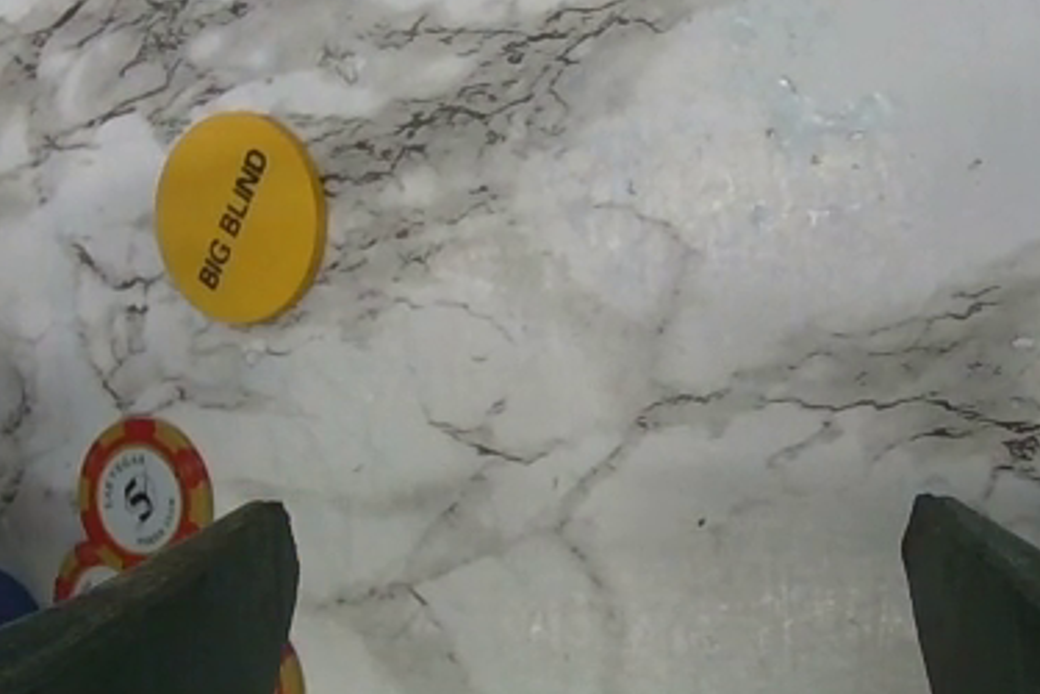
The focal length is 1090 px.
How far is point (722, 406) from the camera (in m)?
0.21
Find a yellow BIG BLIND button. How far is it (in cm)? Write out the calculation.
Pixel: (237, 198)
Edges: (241, 115), (241, 323)
Size in pixels = 323 - 115 = 208 px
True size: about 4.7 cm
Depth = focal length * true size / size in pixels = 1090 * 4.7 / 208 = 24.6 cm
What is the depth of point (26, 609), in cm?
29.2
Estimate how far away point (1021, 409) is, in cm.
18.7
